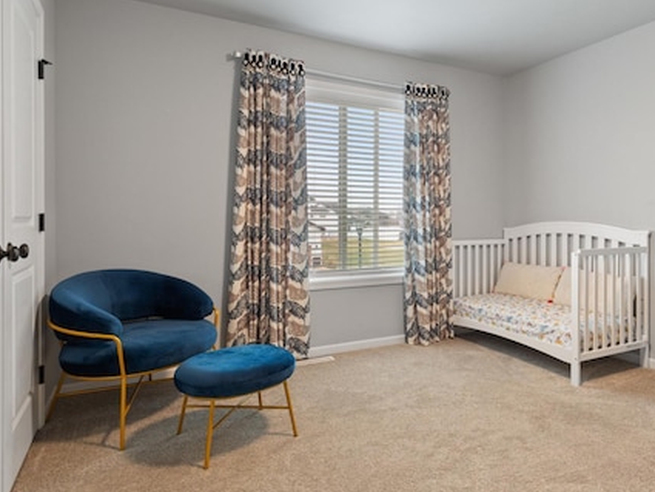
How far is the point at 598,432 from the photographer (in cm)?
215

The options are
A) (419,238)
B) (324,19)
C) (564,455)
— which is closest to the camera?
(564,455)

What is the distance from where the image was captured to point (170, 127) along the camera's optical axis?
315cm

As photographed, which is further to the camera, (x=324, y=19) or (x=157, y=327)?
(x=324, y=19)

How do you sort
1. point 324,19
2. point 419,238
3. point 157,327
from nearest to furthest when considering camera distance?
point 157,327
point 324,19
point 419,238

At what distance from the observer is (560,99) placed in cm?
370

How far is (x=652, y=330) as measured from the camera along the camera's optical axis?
306cm

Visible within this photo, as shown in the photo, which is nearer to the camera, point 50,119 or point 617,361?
point 50,119

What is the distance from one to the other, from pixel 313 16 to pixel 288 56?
403 millimetres

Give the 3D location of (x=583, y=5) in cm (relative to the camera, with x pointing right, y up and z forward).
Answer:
(172, 162, 275)

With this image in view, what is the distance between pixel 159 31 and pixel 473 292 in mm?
3306

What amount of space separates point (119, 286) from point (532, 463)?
2.44 meters

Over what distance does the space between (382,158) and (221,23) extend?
1614 millimetres

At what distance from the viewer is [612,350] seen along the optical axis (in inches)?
113

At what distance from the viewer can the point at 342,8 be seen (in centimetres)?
298

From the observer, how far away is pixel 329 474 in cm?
194

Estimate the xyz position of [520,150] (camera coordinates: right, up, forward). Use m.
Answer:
(1.89, 0.94, 4.12)

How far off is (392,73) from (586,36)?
158cm

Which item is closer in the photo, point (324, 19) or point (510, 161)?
point (324, 19)

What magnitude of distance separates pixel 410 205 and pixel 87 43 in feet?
8.46

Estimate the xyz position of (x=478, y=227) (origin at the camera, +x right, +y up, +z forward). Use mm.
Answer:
(1494, 184, 4214)

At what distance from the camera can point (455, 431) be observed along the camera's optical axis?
2.25 meters

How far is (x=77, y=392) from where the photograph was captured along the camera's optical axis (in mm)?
2936
